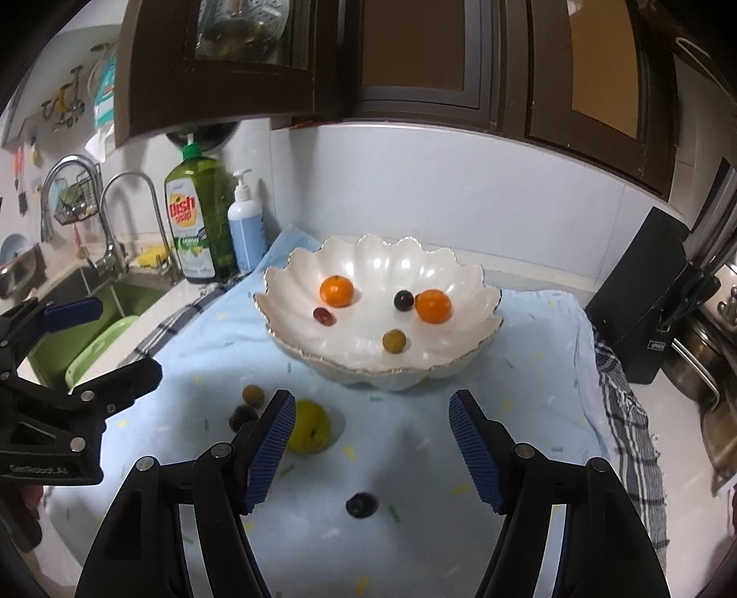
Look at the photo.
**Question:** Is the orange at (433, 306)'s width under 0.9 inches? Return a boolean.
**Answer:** False

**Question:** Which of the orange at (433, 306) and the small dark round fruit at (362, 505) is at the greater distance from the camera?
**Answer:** Measured from the camera, the farther of the orange at (433, 306) and the small dark round fruit at (362, 505) is the orange.

